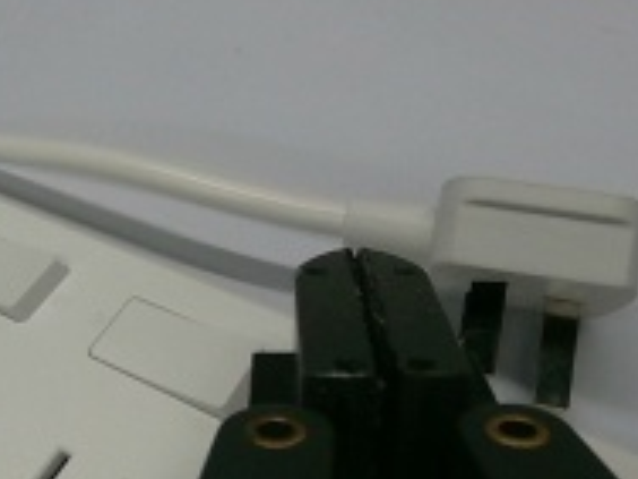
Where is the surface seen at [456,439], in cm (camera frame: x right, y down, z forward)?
(1.3, 1.9, 7.0)

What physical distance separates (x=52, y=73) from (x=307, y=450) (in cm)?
18.6

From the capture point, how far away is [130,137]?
198 mm

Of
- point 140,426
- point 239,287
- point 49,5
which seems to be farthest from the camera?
point 49,5

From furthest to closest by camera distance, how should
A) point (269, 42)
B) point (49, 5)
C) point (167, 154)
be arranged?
point (49, 5), point (269, 42), point (167, 154)

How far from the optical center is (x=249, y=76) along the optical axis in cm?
21.3

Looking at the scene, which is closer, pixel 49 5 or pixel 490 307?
pixel 490 307

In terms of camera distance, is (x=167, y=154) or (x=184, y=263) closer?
(x=184, y=263)

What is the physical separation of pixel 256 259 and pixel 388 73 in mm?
75

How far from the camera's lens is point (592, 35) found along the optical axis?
217 mm

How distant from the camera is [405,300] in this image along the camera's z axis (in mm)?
90

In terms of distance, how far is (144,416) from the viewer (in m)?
0.12

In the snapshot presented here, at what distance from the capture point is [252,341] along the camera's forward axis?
123 millimetres

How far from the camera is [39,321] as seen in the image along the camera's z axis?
0.13 metres

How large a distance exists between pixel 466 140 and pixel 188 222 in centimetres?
7.3

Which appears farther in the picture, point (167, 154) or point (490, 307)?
point (167, 154)

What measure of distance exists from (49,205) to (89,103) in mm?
40

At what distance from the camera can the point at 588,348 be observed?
0.488 ft

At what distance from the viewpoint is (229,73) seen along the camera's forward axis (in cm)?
21.5

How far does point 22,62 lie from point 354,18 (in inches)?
4.06

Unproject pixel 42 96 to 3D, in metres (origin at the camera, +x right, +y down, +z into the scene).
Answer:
(-0.080, -0.041, 0.212)

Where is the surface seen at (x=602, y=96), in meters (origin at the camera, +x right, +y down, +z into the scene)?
(0.075, -0.038, 0.199)
